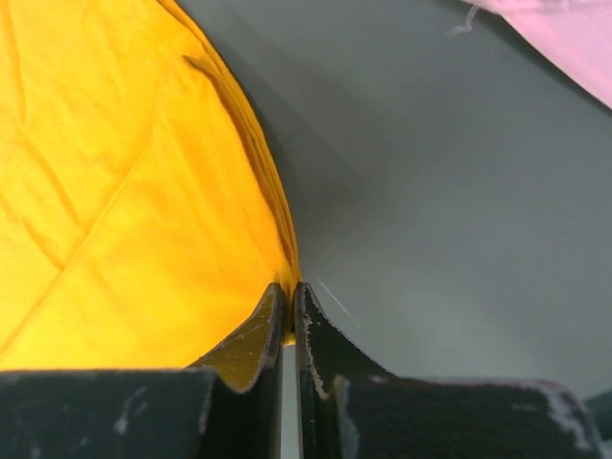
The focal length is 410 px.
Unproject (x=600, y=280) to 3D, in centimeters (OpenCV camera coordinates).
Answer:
(12.1, 2.1, 16.6)

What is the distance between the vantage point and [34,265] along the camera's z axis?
0.248 m

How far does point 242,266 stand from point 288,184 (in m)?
0.047

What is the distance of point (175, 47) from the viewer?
192 mm

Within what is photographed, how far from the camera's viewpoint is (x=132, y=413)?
31 mm

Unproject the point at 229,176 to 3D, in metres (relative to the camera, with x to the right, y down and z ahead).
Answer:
(-0.037, -0.026, 0.197)

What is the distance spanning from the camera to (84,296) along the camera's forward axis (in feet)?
0.789

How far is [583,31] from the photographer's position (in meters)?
0.125

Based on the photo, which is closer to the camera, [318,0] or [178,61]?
[318,0]

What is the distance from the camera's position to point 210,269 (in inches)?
8.29

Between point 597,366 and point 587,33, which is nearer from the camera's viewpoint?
point 587,33

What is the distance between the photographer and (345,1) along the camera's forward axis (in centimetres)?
16.6

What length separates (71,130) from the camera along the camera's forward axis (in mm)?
217

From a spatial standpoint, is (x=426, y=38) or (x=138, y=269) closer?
(x=426, y=38)

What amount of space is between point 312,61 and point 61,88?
13.7cm

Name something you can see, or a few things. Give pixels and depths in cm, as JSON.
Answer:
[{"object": "orange cloth", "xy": [105, 191], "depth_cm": 21.9}]

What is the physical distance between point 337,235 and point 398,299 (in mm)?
44

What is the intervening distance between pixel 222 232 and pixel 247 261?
0.062ft
